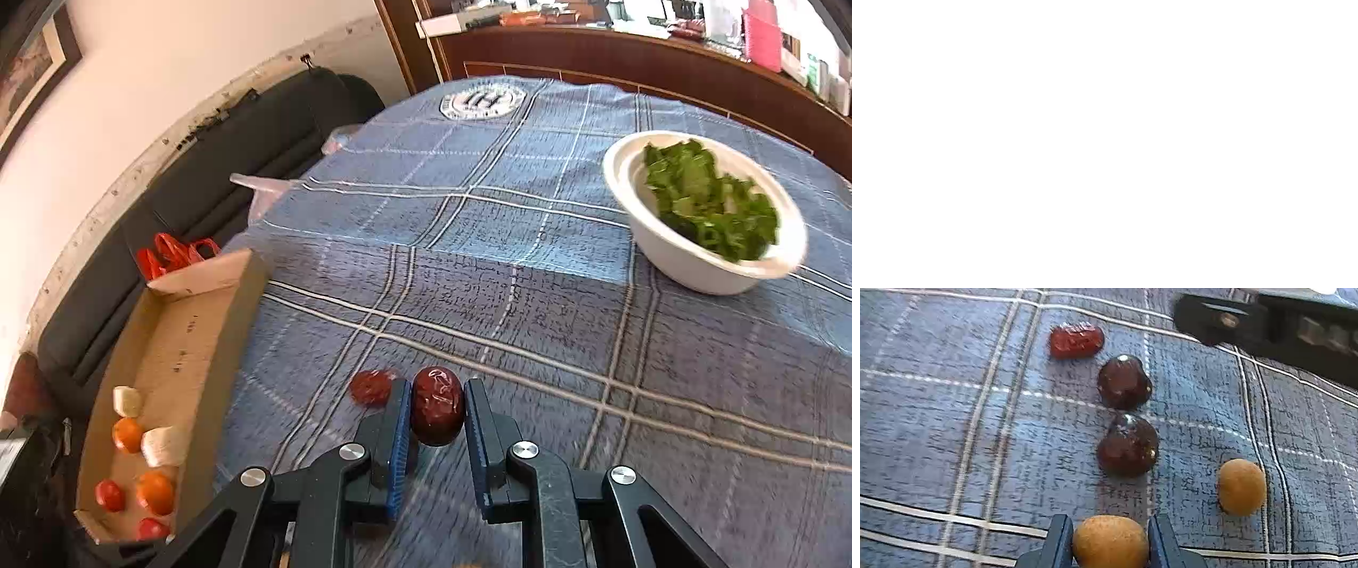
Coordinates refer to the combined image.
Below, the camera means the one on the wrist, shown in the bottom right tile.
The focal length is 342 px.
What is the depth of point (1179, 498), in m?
0.163
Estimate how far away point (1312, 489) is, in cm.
18.9
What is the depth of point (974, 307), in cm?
19.0
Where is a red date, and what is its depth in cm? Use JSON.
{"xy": [1076, 341], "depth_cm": 17.7}
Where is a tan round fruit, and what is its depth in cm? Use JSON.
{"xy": [1110, 548], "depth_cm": 11.0}
